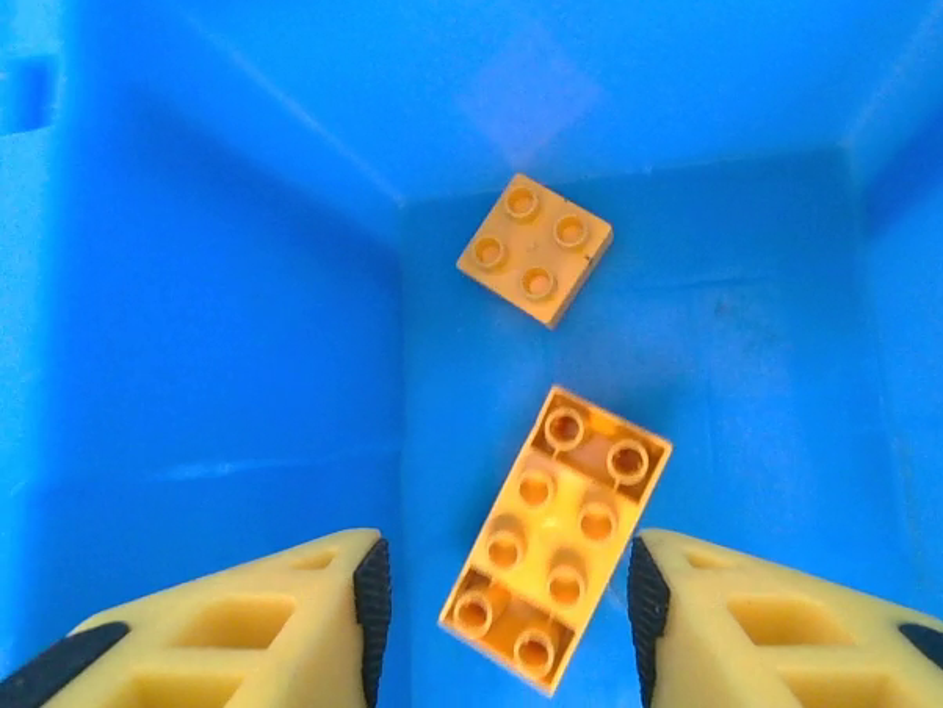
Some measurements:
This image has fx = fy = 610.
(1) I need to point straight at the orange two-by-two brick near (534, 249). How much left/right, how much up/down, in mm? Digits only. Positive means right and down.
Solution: (7, -19)
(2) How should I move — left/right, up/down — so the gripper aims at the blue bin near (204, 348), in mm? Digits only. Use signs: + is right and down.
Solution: (-51, -25)
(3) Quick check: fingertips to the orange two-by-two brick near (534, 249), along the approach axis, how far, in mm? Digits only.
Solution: 89
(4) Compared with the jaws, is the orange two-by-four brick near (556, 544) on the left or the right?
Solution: right
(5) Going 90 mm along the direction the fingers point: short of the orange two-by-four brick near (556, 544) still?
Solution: nope
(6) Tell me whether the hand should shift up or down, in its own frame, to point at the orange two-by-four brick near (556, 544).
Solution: down
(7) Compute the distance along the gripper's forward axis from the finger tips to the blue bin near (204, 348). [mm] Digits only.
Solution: 22
